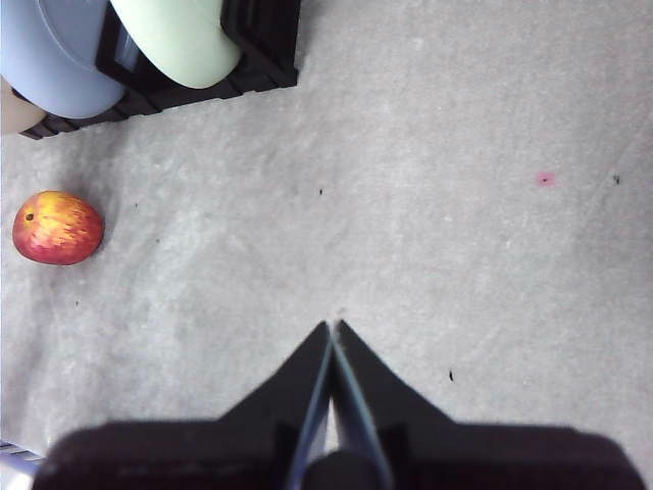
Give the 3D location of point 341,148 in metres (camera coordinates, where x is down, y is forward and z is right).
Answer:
(-0.074, 0.356, 0.005)

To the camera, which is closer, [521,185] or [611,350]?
[611,350]

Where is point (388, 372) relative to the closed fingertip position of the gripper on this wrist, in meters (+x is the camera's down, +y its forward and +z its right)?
(0.002, -0.035, 0.012)

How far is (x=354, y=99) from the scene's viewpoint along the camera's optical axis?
35.9cm

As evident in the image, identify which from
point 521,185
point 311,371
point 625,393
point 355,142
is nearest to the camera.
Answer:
point 311,371

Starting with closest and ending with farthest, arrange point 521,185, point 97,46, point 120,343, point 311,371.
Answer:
point 311,371 → point 521,185 → point 97,46 → point 120,343

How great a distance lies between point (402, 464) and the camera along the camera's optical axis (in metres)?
0.060

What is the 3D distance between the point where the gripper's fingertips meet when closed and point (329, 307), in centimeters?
20.2

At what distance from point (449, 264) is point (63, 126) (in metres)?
0.479

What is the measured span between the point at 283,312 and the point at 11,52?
27.4cm

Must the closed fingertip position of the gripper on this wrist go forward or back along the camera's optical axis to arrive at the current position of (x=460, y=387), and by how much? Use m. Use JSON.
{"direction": "forward", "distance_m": 0.146}

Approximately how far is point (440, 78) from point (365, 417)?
0.294 metres

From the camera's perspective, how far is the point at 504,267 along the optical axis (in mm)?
281

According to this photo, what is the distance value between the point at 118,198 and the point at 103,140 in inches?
3.25

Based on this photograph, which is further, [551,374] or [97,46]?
[97,46]

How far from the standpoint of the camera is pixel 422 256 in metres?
0.307

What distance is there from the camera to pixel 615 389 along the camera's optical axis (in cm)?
24.2

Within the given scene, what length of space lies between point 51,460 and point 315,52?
1.258ft

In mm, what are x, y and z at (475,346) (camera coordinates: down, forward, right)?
(63, 280, 86)

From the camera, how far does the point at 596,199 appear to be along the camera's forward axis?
0.264 m

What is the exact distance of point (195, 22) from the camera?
0.300m

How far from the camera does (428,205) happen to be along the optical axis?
0.312 meters

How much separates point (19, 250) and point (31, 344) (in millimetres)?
125

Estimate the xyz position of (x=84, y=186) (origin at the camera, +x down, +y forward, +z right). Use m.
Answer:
(-0.064, 0.513, -0.278)

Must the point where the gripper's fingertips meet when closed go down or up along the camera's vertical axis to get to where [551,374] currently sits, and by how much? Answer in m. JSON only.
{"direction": "down", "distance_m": 0.047}

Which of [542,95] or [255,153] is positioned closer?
[542,95]

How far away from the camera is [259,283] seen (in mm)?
369
